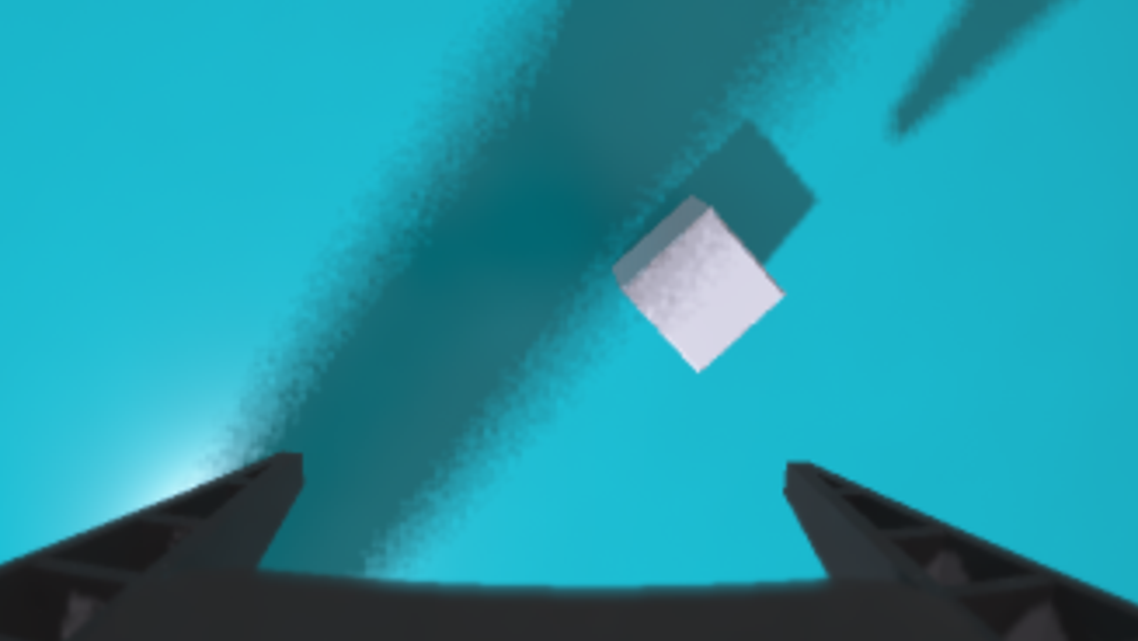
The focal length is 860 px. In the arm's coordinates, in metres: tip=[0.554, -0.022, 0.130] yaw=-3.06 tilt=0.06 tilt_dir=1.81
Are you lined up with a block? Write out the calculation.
Block: pixel (697, 283)
Going straight down, the gripper lands at: (543, 347)
Gap right in the picture ~ 0.035 m
Gap up in the picture ~ 0.023 m
Picture right, in the arm's axes = (cos(yaw), sin(yaw)) = (cos(-3.06), sin(-3.06)) = (-0.997, -0.082)
Picture up, in the arm's axes = (-sin(yaw), cos(yaw)) = (0.082, -0.997)
Move = gap right * picture right + gap up * picture up = 0.035 * (-0.997, -0.082) + 0.023 * (0.082, -0.997) = (-0.033, -0.026) m
Target = tip + move = (0.554, -0.022) + (-0.033, -0.026) = (0.521, -0.048) m
Length of the move = sqrt((-0.033)**2 + (-0.026)**2) = 0.042 m
Lined up (within 0.02 m)? 0.042 >= 0.02, so no
